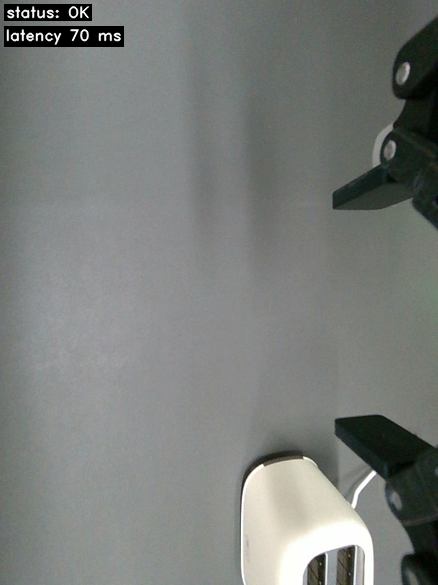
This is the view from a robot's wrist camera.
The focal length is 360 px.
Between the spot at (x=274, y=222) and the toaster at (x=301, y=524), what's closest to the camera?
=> the toaster at (x=301, y=524)
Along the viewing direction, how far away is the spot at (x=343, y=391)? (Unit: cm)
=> 60.2 centimetres
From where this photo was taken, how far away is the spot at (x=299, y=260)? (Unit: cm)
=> 55.0 centimetres
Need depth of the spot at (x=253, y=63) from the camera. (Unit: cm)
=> 49.5 centimetres
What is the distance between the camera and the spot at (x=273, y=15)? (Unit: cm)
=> 49.5 centimetres
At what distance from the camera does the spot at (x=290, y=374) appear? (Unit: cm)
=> 56.9 centimetres
